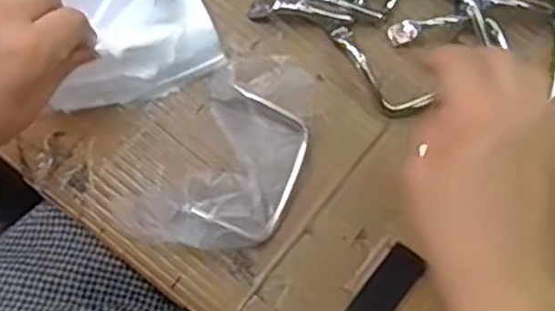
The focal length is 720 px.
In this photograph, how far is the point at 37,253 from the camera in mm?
514

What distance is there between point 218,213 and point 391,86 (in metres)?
0.14

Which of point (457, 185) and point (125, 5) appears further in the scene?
point (125, 5)

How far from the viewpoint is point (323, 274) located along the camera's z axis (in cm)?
45.6

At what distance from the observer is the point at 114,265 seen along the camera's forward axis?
1.684 feet

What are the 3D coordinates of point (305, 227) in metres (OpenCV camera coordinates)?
(0.018, 0.046, 0.462)

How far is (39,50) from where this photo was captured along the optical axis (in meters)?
0.35

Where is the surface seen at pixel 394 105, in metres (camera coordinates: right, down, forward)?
(0.076, -0.033, 0.473)

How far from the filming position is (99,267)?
1.677 ft

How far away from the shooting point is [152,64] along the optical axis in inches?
17.87

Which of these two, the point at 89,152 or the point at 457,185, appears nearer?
the point at 457,185

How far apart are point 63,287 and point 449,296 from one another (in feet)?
0.92

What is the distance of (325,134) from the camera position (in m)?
0.47

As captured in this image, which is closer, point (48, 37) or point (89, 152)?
point (48, 37)

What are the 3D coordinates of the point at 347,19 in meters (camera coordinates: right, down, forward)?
(0.047, -0.092, 0.486)

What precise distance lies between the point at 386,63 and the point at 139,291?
0.23 meters

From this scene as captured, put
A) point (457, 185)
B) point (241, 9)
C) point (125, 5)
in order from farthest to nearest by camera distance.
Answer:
1. point (241, 9)
2. point (125, 5)
3. point (457, 185)

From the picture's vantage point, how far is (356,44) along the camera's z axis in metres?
0.48

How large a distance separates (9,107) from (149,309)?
0.686 feet

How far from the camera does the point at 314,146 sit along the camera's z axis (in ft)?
1.54

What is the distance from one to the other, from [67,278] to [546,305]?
321 mm

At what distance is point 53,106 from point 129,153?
2.24 inches

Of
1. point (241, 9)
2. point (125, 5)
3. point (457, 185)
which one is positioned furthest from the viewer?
point (241, 9)
